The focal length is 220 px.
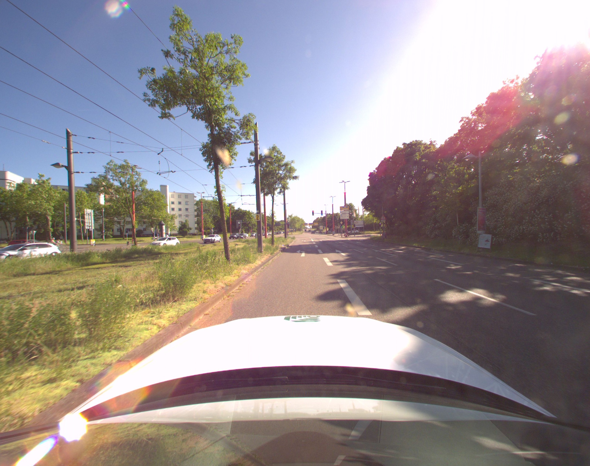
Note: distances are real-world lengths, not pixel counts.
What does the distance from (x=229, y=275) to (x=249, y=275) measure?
0.78 metres

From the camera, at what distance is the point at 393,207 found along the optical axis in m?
28.8

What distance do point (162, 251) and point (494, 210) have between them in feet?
87.5

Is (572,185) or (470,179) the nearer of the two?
(572,185)

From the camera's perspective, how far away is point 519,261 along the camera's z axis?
1048cm

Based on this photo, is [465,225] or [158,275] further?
[465,225]

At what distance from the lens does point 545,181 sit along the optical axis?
13833 millimetres

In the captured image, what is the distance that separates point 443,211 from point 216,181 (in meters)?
20.5

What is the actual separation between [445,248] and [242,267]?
15.5 metres

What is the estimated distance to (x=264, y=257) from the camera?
11.5 metres

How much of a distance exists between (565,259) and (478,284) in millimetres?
7007

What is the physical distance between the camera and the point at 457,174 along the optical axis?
72.6ft

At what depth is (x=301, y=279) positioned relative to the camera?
715 centimetres

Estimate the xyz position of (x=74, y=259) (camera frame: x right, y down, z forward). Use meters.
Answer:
(-10.86, 1.30, 10.65)

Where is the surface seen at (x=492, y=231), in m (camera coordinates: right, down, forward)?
(13.98, -0.03, 15.94)

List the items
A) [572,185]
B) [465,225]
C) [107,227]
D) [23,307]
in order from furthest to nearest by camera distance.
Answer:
[107,227], [465,225], [572,185], [23,307]

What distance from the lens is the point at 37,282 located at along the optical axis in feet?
20.7

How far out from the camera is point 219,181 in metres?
7.97

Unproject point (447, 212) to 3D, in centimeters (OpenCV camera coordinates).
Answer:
(1570, -204, 2336)

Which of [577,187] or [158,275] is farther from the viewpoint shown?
[577,187]

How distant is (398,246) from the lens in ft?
72.3

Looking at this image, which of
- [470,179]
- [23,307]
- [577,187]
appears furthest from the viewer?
[470,179]

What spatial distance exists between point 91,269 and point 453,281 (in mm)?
12610
